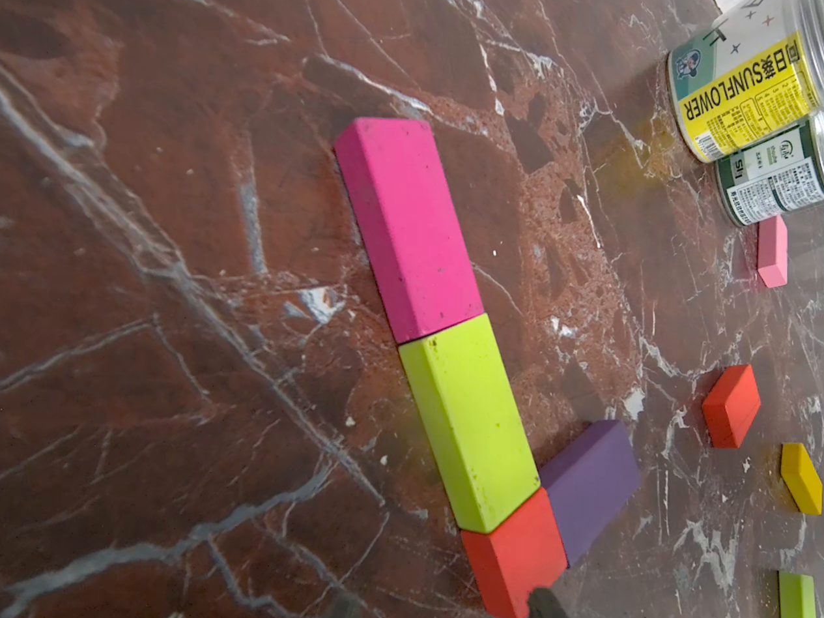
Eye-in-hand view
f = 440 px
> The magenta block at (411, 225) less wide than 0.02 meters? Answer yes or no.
No.
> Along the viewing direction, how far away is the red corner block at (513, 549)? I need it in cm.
14.0 centimeters.
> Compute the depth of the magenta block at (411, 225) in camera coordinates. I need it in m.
0.129 meters.
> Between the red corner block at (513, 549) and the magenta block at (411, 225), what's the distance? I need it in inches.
3.9 inches.
